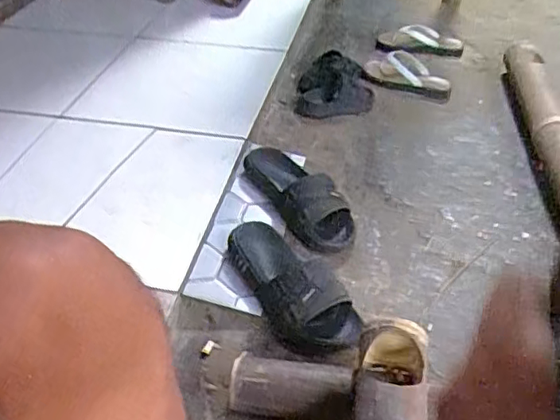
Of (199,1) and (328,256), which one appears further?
(199,1)

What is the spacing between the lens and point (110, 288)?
0.995 ft

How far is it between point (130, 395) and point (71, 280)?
0.07 m

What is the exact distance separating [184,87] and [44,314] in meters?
1.34

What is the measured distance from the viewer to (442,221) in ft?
3.38

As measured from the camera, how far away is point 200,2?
61.33 inches

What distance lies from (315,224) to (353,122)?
34.3cm

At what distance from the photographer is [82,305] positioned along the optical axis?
0.29 m

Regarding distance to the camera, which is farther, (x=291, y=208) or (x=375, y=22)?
(x=375, y=22)

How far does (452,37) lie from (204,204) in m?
0.93

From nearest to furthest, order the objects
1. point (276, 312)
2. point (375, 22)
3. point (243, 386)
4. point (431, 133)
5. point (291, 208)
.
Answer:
point (243, 386) < point (276, 312) < point (291, 208) < point (431, 133) < point (375, 22)

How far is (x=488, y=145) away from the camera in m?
1.25

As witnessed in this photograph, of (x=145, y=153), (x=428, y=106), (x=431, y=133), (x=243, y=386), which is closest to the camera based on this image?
(x=243, y=386)

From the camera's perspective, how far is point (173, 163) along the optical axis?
43.09 inches

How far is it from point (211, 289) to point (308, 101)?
59.4 centimetres

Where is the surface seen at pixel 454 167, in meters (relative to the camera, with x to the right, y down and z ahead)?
(0.341, -0.083, 1.139)

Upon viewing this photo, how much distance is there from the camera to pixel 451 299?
887 mm

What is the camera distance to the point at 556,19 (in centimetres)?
142.4

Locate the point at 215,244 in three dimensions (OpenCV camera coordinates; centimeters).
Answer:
(-10.3, 5.5, 93.1)

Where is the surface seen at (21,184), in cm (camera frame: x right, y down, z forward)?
(-51.2, -5.0, 115.9)

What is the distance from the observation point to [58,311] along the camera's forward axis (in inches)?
11.06

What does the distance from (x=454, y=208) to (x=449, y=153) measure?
14.2 centimetres
